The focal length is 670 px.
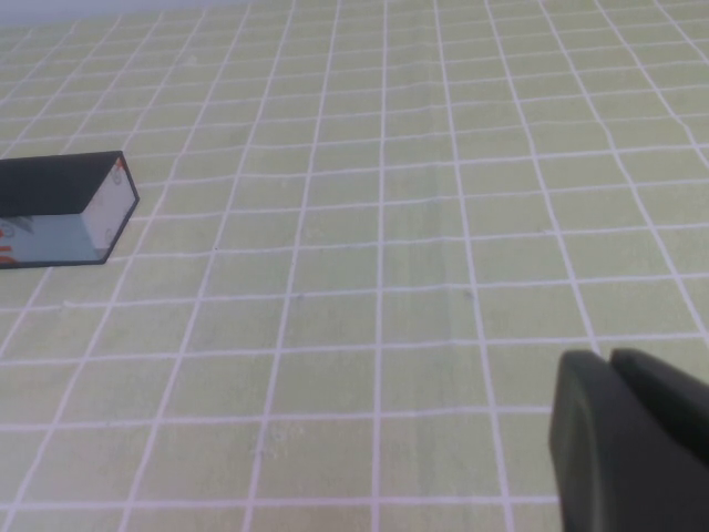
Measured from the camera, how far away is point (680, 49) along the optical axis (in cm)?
50.2

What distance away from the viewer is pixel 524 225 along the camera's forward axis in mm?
368

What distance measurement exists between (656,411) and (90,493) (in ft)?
0.788

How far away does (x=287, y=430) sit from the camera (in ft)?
0.930

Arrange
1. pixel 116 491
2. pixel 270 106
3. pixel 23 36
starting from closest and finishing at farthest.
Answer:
1. pixel 116 491
2. pixel 270 106
3. pixel 23 36

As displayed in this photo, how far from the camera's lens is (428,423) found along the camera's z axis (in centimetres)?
27.8

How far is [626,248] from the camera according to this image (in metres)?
0.345

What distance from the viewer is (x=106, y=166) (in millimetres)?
395

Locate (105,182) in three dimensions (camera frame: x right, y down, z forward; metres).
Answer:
(-0.142, -0.056, 0.389)

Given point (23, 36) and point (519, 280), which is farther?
point (23, 36)

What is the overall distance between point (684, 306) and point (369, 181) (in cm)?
19.2

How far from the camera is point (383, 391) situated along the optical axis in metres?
0.293

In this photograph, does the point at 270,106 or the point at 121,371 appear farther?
the point at 270,106

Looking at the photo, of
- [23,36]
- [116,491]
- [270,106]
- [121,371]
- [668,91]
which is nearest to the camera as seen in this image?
[116,491]

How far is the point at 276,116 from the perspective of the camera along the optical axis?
497 millimetres

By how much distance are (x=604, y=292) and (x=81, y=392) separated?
0.251 m

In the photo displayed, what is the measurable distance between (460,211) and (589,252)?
2.96 inches

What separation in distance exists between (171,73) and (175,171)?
0.166 m

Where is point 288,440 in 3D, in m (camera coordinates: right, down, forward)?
(-0.026, 0.067, 0.279)

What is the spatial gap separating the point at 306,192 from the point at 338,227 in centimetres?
4.5

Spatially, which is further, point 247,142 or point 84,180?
point 247,142

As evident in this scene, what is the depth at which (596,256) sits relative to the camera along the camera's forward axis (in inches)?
13.52

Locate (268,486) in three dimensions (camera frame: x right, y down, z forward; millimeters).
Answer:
(-33, 81, 265)
